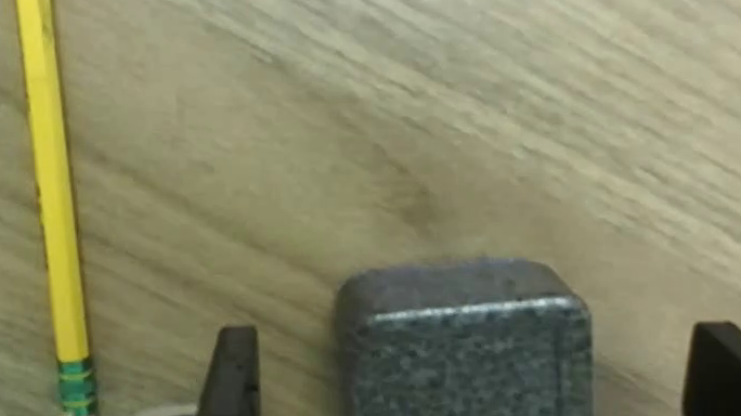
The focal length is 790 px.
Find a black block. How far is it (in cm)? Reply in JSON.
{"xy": [472, 410], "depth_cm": 17.3}
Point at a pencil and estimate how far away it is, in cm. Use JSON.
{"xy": [50, 150], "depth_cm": 18.0}
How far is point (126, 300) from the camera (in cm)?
19.3
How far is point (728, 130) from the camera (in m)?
0.182
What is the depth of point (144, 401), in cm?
20.0
